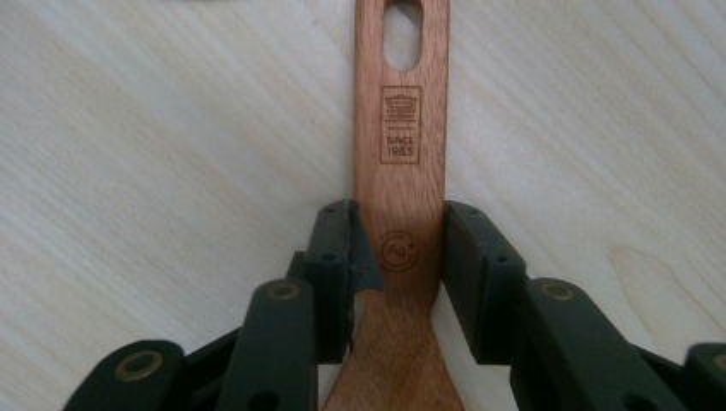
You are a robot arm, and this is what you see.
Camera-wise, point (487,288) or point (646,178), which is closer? point (487,288)
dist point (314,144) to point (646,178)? approx. 106 mm
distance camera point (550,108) approx. 114 mm
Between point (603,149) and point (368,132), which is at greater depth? point (603,149)
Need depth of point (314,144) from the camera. approx. 112 mm
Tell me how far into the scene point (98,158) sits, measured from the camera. approx. 110 mm
